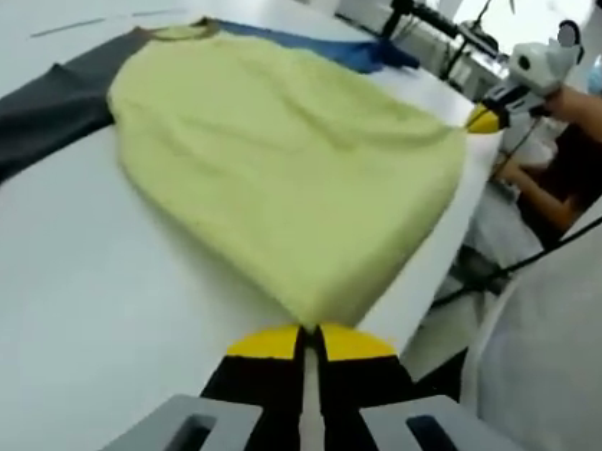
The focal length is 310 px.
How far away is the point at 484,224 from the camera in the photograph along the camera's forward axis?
31.57 inches

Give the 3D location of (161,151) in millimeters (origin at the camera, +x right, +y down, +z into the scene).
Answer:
(-93, -47, 184)

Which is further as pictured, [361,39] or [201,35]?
[361,39]

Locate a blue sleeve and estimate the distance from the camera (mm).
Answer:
(339, 46), 493 mm

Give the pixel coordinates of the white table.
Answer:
[52, 321]

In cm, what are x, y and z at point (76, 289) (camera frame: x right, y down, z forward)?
(-11.7, 3.6, 12.6)

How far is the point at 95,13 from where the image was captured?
1.105 feet

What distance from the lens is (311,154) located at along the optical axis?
22.0 cm

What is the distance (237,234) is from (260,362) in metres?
0.08

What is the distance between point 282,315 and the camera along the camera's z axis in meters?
0.16

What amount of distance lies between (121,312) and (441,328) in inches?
41.21

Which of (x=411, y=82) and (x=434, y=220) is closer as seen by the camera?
(x=434, y=220)

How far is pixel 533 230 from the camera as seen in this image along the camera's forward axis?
73.9cm

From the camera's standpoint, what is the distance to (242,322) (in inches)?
5.87

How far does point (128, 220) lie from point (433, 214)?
8.96 inches

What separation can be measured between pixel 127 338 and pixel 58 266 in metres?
0.06

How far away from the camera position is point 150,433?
51mm

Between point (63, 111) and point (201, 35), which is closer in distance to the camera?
point (63, 111)

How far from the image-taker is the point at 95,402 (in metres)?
0.10
